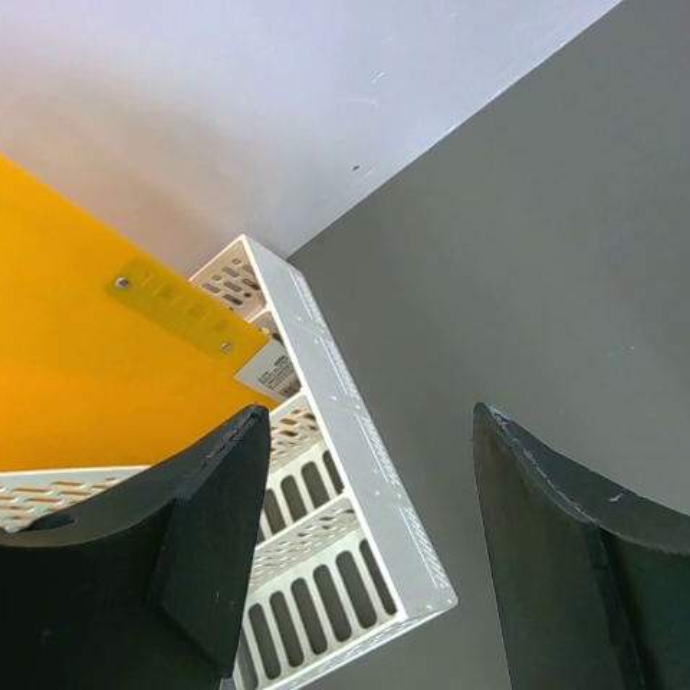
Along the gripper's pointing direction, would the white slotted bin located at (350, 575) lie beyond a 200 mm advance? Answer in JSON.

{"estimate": false}

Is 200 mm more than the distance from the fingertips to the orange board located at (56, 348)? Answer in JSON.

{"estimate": false}

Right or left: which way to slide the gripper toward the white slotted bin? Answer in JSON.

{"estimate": "left"}

